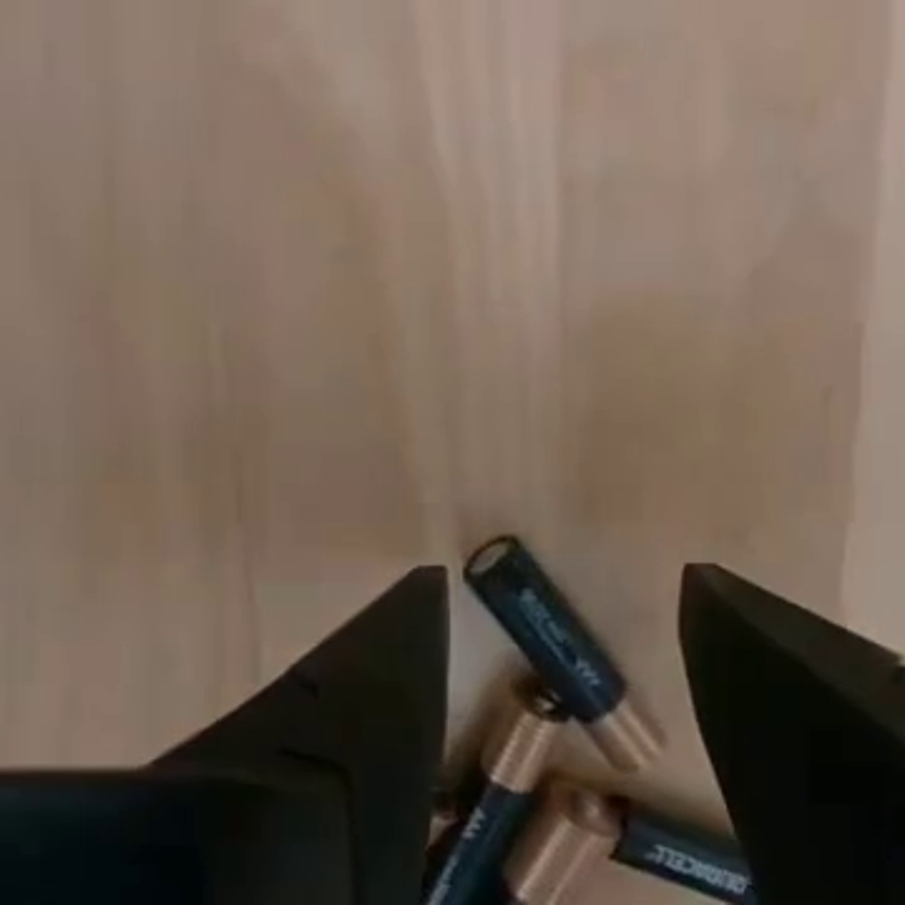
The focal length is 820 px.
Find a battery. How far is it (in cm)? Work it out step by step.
Position in the image: (509, 579)
Edge pixels: (538, 675), (592, 634)
Span in pixels = √((592 − 538)² + (675 − 634)²) = 68 px
Actual span ≈ 1.0 cm
Distance from the camera = focal length × actual span ÷ span in pixels = 820 × 1.0 ÷ 68 = 12.1 cm
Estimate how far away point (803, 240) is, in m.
0.117
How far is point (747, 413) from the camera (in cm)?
12.3
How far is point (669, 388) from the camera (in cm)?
12.0
